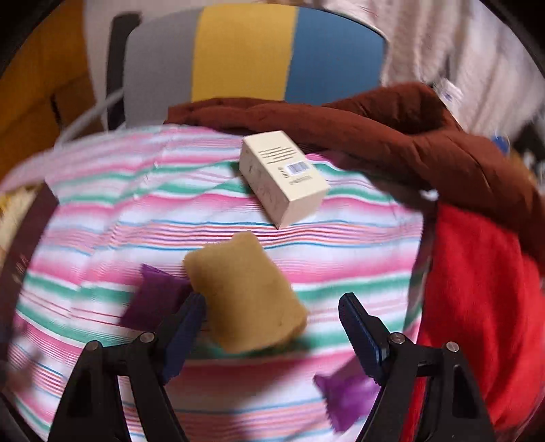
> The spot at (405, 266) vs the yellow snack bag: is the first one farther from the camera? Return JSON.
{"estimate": null}
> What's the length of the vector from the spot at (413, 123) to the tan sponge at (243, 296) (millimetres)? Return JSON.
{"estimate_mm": 400}
